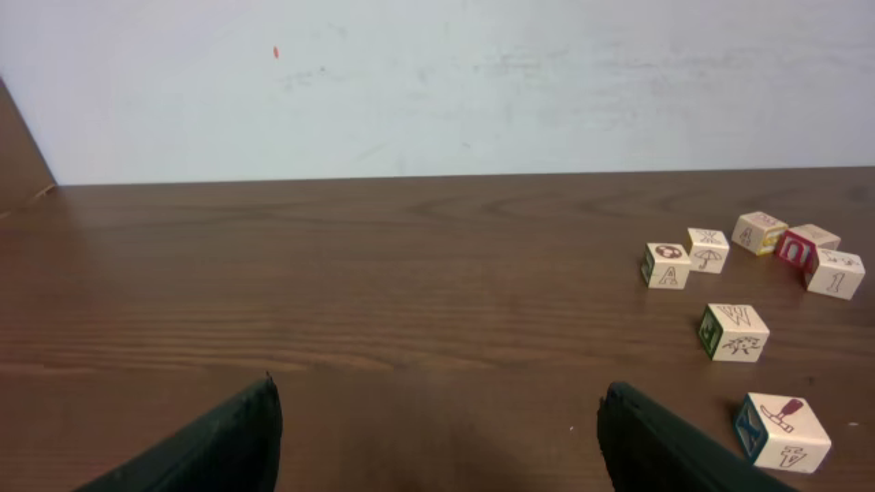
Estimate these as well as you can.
Question for the scene: gripper goes 8.1 inches ahead in its facing direction — is the white block @ <779, 429> still beyond it? No.
Identify whether the white block @ <779, 429> is left or right of the gripper in the image. Hmm, right.
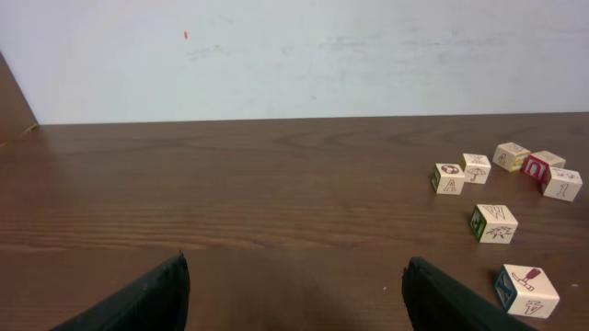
Question for the scene: gripper goes 7 inches ahead in its facing direction — is the white block @ <526, 292> still beyond it? No.
Identify whether the white block @ <526, 292> is left or right of the gripper in the image. Hmm, right.
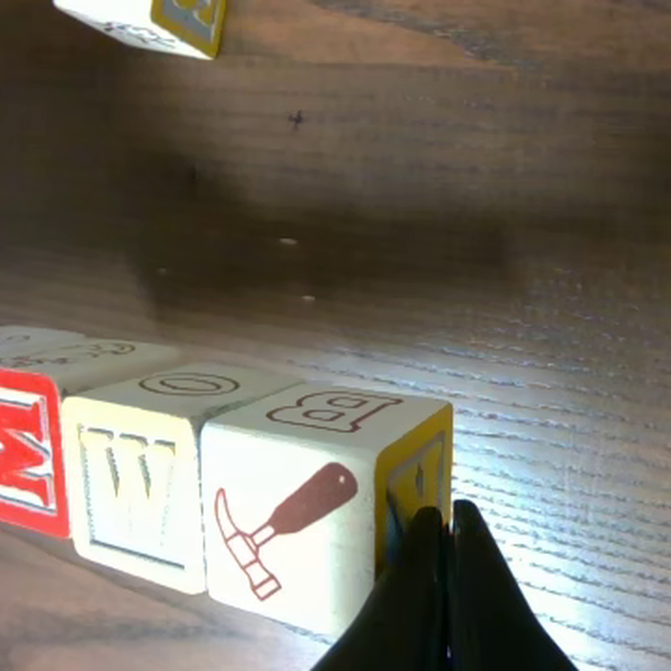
Question for the scene: gripper goes 0.46 inches ahead in its facing direction — is the red block @ <6, 399> still beyond it? Yes.
Identify whether the white block @ <319, 453> is left or right of the gripper in the image. Hmm, left.
